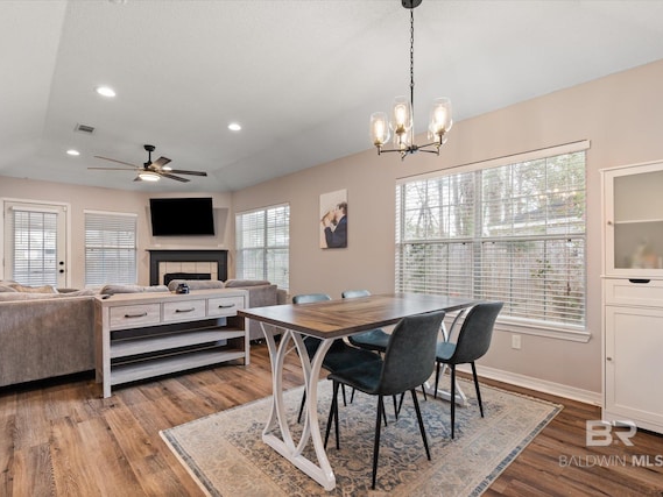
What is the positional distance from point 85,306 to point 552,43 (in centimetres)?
448

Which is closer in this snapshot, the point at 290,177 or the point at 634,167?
the point at 634,167

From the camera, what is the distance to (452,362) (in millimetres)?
2383

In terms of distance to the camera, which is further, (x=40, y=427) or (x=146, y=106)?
(x=146, y=106)

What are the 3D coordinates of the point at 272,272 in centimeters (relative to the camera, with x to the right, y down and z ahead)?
(-108, 44, 645)

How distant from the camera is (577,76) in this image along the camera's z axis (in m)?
2.86

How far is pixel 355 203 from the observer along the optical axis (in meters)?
4.75

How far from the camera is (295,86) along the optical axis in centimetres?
331

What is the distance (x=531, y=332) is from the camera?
126 inches

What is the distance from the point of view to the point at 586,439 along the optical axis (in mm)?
2326

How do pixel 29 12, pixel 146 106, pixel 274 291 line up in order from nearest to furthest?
pixel 29 12
pixel 146 106
pixel 274 291

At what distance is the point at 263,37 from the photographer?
100 inches

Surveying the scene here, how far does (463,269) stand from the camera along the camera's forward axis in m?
3.69

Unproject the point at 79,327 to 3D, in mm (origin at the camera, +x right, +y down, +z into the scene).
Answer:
(-2339, 735, 3311)

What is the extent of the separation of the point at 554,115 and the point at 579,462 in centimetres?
262

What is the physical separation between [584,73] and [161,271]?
7.39m

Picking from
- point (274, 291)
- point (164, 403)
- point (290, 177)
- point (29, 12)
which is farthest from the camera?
point (290, 177)

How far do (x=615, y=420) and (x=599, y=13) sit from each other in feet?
8.91

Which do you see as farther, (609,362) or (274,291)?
(274,291)

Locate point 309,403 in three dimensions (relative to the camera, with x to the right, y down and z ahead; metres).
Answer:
(-0.12, 0.83, 1.91)

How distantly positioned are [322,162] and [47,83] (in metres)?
3.15

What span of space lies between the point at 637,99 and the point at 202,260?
23.2 feet

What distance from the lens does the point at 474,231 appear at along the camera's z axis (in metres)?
3.59
